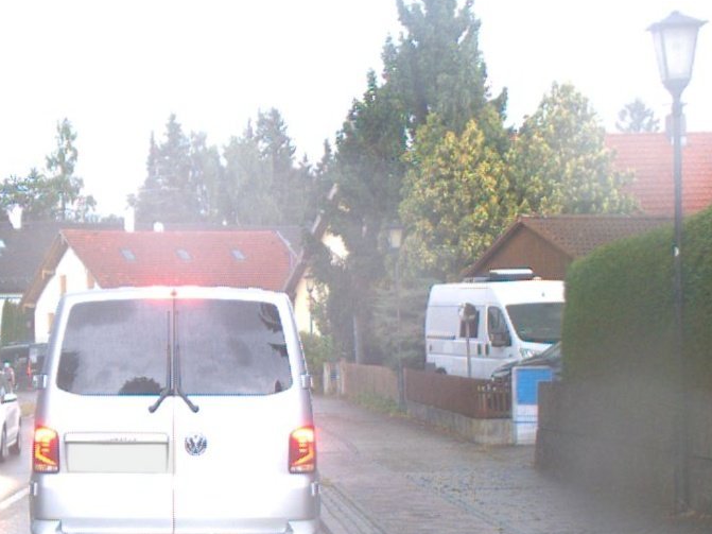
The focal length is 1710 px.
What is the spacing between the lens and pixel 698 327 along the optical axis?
15331mm

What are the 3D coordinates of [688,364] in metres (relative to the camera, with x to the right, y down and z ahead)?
(2.94, 0.84, 15.76)

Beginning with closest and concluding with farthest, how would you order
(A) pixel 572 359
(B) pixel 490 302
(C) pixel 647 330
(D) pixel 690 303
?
(D) pixel 690 303
(C) pixel 647 330
(A) pixel 572 359
(B) pixel 490 302

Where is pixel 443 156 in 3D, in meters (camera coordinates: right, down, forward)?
(2.13, -2.61, 43.43)

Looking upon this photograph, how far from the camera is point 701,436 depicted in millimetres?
15454

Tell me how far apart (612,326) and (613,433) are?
1100 mm

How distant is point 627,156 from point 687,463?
123ft

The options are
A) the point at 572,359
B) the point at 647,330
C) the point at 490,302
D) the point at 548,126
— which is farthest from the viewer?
the point at 548,126

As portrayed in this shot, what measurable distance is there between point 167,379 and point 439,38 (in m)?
37.5

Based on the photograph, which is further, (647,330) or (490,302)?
(490,302)

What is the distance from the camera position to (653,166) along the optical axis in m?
51.7

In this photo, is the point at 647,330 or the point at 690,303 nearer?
the point at 690,303

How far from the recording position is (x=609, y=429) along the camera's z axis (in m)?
18.9

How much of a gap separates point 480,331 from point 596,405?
15387 millimetres

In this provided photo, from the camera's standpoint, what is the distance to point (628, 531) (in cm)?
1388

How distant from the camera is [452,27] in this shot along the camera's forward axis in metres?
47.5

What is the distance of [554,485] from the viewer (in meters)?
18.6

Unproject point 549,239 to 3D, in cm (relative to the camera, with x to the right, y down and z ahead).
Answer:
(404, -55, 3702)

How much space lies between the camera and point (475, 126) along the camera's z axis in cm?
4344

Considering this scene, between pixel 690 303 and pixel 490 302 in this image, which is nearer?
pixel 690 303

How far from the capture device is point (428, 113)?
1947 inches

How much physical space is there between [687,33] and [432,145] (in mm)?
28550

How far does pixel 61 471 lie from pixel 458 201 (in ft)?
108
